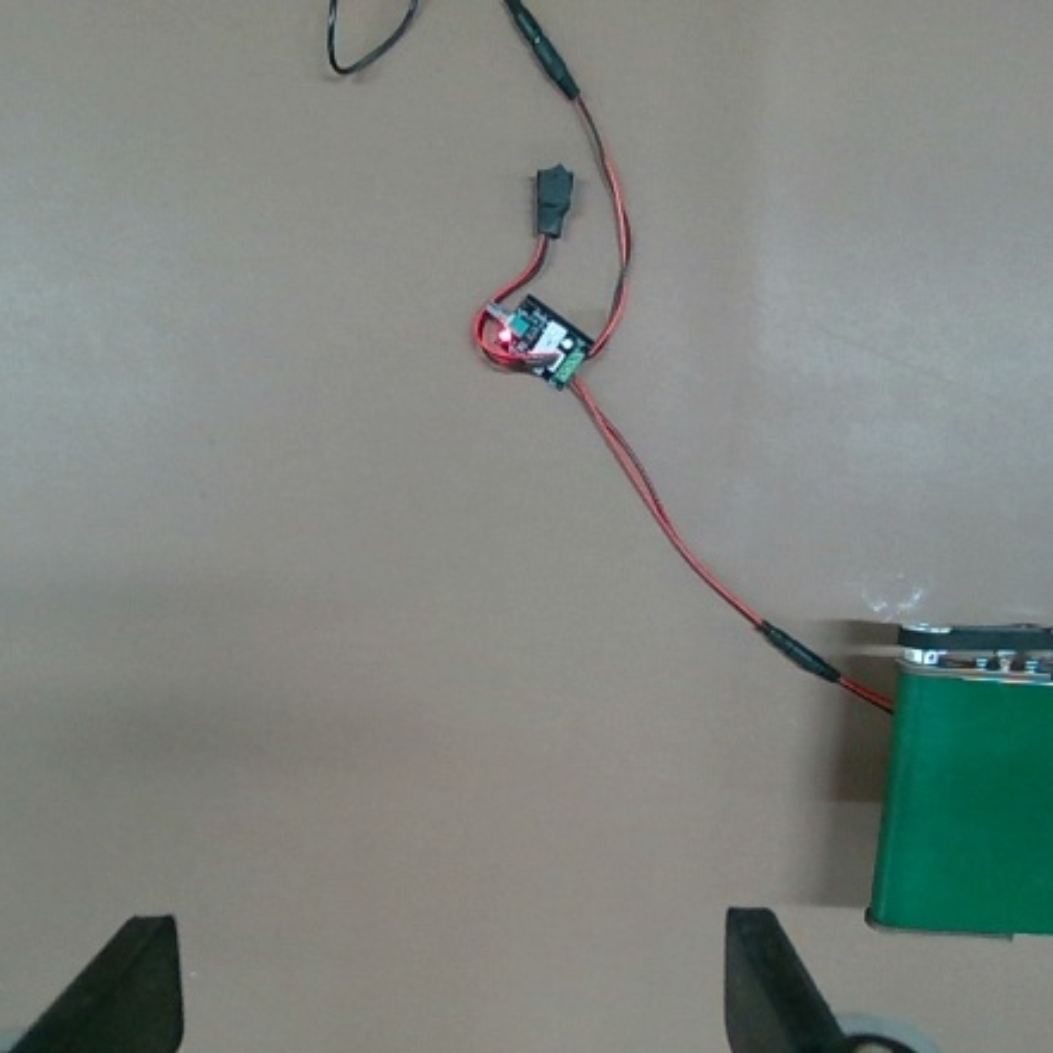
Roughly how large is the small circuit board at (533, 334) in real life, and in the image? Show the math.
True span ≈ 4.9 cm
Endpoints: (509, 317), (576, 366)
Apparent span = sqrt((576 - 509)^2 + (366 - 317)^2) = 83 px
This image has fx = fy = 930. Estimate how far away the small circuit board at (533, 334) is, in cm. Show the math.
Distance from the camera = focal length * true span / apparent span = 930 * 4.9 / 83 = 54.9 cm
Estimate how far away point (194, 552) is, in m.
0.569
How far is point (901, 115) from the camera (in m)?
0.539
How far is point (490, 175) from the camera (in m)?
0.542
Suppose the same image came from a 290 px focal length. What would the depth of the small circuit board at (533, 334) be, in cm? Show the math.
Distance from the camera = focal length * true span / apparent span = 290 * 4.9 / 83 = 17.1 cm
